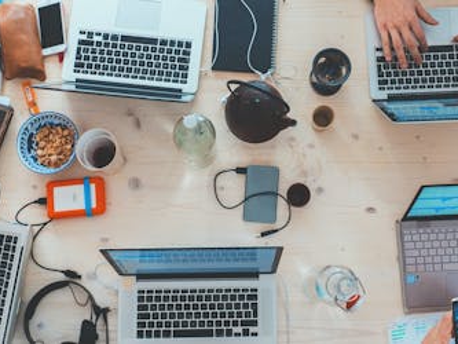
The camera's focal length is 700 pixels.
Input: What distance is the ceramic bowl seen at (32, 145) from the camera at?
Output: 60.3in
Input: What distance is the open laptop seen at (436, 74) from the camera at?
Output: 61.3in
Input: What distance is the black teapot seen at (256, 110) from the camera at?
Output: 55.8in
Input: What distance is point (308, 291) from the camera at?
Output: 59.9in
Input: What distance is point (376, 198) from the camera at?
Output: 61.4in
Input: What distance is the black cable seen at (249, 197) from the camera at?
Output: 60.8in
